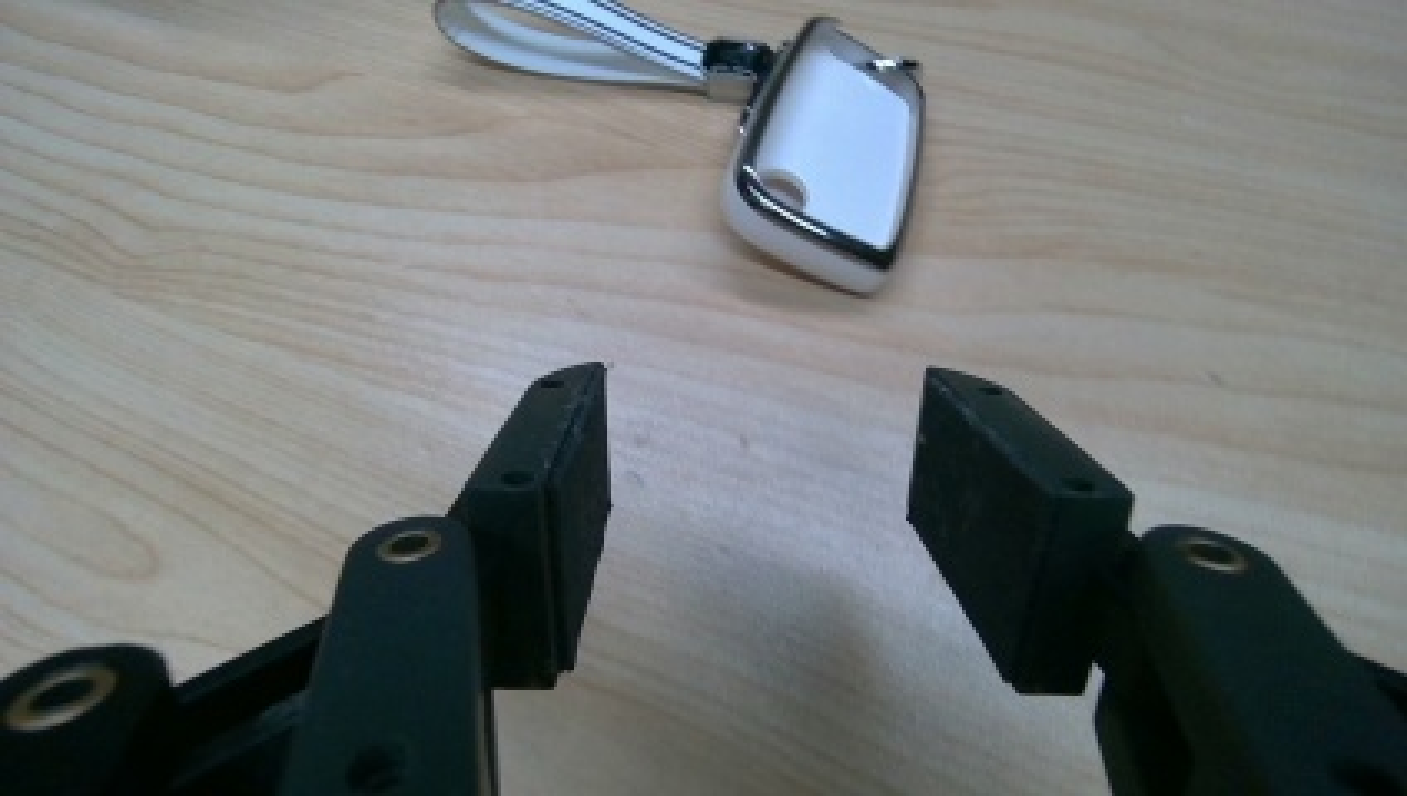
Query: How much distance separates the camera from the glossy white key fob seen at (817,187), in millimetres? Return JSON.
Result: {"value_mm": 151}
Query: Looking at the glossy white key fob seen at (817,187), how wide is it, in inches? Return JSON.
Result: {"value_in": 1.6}
